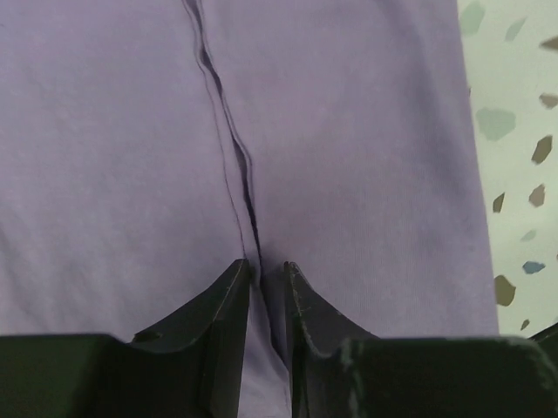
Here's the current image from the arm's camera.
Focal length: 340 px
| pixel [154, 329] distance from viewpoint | 8 centimeters. |
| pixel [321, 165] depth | 15 centimeters. |
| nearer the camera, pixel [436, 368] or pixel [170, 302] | Pixel [436, 368]. |
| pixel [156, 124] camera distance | 15 centimeters. |
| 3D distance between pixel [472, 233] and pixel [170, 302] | 15 centimeters. |
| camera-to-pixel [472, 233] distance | 17 centimeters. |
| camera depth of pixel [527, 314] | 18 centimeters. |
